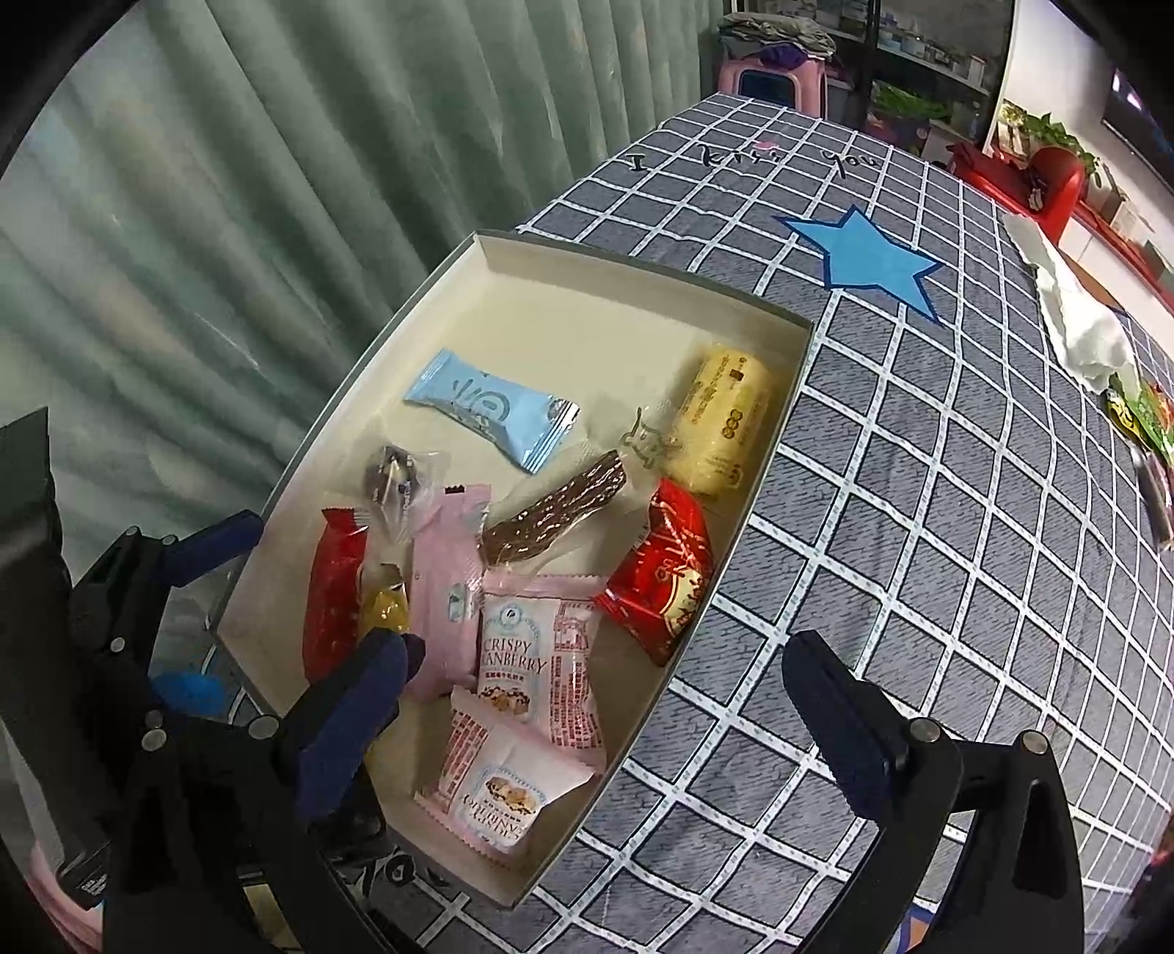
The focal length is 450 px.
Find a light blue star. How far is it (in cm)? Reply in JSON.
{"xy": [862, 256], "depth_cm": 21.7}
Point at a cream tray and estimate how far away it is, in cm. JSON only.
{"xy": [596, 329], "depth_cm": 21.7}
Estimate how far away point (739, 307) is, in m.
0.19
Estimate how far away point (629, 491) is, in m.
0.18
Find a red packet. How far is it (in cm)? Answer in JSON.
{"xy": [654, 594], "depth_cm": 14.8}
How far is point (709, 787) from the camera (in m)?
0.14
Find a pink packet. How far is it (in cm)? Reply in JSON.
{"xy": [446, 551], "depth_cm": 17.9}
